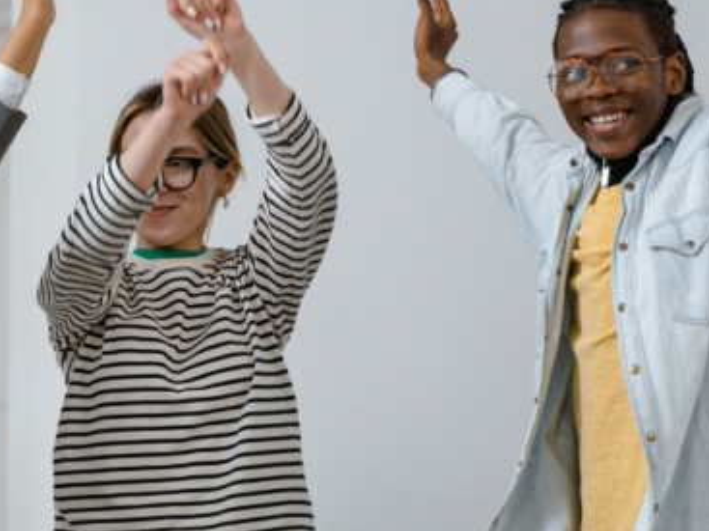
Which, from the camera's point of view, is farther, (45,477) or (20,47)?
(45,477)

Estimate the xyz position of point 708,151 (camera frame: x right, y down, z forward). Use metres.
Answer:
(0.43, -0.14, 2.16)

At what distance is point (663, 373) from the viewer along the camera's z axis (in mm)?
2105

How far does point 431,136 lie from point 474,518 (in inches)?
32.0

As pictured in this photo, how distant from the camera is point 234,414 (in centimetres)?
222

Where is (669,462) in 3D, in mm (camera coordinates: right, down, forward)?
(370, 233, 2086)

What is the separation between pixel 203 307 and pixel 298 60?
1.31 meters

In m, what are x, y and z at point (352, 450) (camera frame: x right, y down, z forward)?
(-0.01, 0.38, 3.52)

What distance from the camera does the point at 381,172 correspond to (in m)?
3.55

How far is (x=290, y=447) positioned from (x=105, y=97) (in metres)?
1.32

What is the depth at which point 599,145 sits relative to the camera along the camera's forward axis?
2.26 metres

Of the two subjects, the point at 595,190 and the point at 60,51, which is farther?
the point at 60,51

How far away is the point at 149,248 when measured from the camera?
2.36m

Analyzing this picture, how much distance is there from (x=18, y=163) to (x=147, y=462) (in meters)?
1.54

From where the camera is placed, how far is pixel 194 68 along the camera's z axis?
213 centimetres

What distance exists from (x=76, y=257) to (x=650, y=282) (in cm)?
72

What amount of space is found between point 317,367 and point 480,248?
0.45 metres

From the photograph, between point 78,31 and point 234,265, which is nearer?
point 234,265

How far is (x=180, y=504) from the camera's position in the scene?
2.17 m

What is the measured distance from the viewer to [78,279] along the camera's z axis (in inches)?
84.3

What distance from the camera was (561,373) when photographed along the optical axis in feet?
7.48
